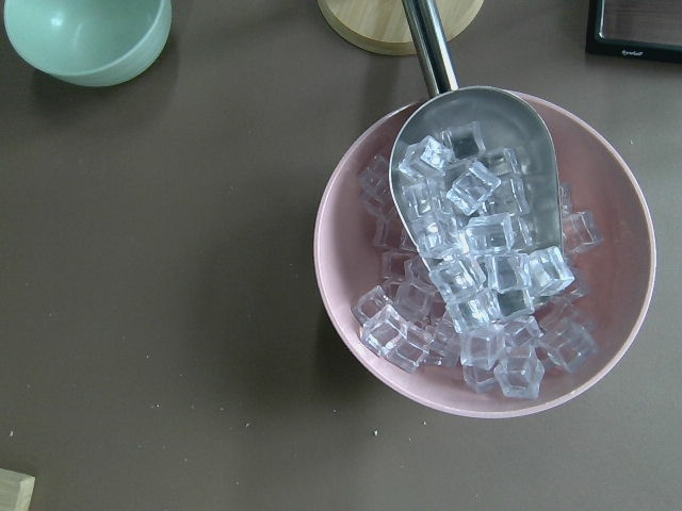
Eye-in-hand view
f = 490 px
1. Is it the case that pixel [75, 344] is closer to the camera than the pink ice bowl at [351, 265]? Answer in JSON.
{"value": false}
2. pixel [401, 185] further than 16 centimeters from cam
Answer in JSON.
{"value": true}
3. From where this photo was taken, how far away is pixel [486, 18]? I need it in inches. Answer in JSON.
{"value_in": 16.6}
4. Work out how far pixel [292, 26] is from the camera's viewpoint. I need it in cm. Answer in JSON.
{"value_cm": 43.5}
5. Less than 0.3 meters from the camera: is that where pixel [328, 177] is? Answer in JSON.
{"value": false}
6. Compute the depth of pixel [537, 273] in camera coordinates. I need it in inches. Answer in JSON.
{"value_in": 11.4}
